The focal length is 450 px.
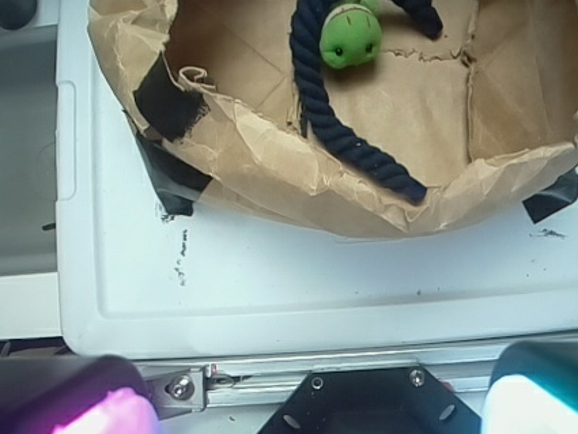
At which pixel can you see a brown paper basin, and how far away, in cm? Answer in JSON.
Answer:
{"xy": [221, 153], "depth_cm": 18.3}

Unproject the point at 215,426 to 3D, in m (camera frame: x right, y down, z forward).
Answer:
(-0.047, 0.134, 0.283)

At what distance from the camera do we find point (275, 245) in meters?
0.291

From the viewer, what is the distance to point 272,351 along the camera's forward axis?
0.285 metres

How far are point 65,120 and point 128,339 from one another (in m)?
0.156

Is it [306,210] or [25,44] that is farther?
[25,44]

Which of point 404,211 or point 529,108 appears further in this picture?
point 529,108

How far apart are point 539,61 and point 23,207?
1.357 feet

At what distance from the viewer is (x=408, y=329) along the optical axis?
27.8 cm

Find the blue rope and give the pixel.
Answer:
(313, 97)

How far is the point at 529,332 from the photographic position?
10.71 inches

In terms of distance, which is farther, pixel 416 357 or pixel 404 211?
pixel 416 357

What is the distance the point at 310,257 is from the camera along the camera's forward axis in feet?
0.946

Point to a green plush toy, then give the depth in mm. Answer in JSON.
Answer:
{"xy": [351, 36], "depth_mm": 256}

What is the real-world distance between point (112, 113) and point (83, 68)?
40mm

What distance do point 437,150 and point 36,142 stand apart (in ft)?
1.086

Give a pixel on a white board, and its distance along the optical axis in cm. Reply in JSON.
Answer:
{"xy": [369, 287], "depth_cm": 28.3}

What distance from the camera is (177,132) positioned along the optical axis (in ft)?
0.609

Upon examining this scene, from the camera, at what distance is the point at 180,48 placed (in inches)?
12.13

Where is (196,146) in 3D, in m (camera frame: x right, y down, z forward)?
(-0.038, -0.029, 0.187)

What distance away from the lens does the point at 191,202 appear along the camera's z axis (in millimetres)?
295
